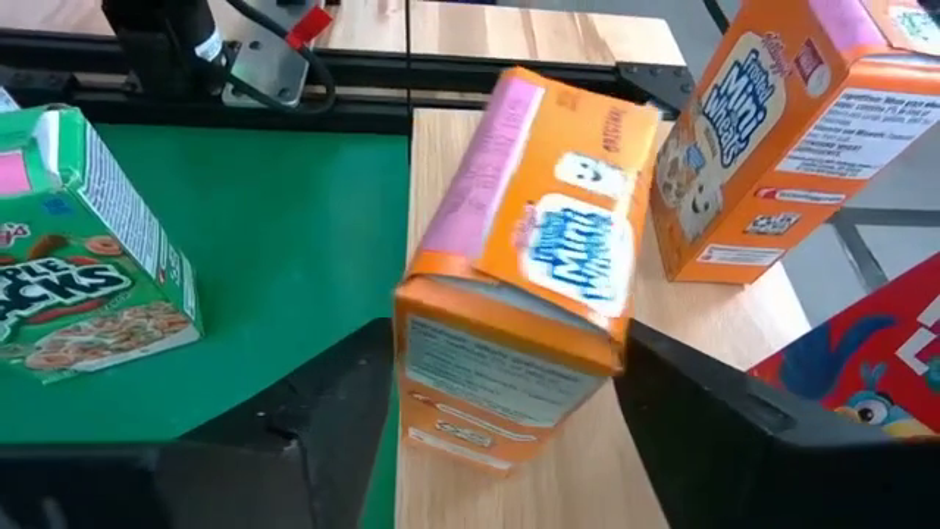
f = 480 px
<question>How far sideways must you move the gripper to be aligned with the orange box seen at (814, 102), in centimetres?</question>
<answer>right by 10.0</answer>
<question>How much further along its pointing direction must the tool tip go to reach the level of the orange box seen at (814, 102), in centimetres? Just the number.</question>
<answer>6.4</answer>
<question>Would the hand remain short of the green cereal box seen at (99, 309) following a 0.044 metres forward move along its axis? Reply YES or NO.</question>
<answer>YES</answer>
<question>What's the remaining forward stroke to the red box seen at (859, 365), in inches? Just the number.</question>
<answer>1.0</answer>
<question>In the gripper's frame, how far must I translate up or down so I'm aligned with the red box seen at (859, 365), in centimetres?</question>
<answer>down by 2.3</answer>
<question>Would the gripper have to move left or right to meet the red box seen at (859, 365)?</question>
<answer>right</answer>
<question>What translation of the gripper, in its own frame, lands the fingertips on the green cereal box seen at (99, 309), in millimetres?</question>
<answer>left by 162, then down by 31, then forward by 81</answer>
